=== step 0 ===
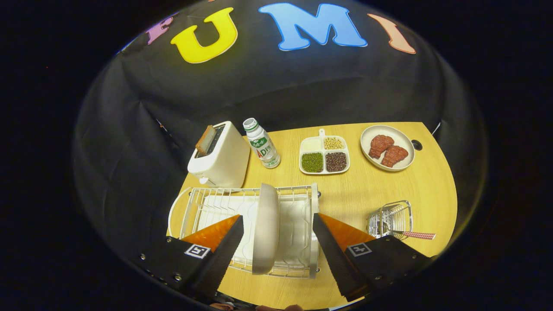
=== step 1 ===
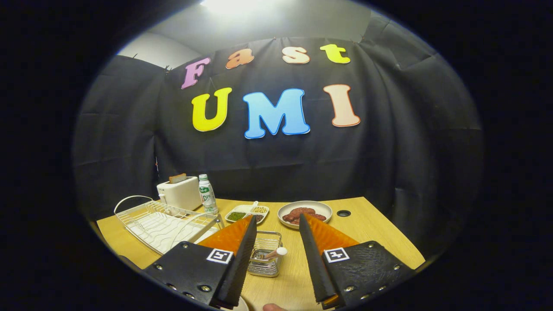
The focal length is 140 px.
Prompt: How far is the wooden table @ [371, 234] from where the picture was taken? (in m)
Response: 0.302 metres

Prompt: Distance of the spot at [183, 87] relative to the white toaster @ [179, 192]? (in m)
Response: 0.922 metres

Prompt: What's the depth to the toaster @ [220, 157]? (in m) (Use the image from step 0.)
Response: 0.364 metres

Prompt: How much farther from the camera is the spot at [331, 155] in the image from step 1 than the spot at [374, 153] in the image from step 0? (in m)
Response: 0.326 metres

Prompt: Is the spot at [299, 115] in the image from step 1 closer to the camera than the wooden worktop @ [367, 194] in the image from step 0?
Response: no

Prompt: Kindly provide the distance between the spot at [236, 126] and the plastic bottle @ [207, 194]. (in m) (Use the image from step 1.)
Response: 0.442 metres

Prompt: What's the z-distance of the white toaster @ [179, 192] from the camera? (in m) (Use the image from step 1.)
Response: 0.463 metres

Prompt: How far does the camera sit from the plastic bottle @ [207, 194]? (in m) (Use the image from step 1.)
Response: 0.508 metres

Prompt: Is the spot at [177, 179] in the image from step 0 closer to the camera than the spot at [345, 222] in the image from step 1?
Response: no

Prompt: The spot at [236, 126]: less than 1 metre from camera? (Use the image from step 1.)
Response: yes

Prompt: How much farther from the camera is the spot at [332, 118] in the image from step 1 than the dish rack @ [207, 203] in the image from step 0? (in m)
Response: 0.256 metres

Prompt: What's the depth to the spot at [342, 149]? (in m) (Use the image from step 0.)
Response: 0.435 metres

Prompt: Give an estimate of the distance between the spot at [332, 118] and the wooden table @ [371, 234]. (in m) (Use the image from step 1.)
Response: 0.643 metres

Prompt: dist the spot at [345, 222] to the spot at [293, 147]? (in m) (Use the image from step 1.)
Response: 0.477 metres

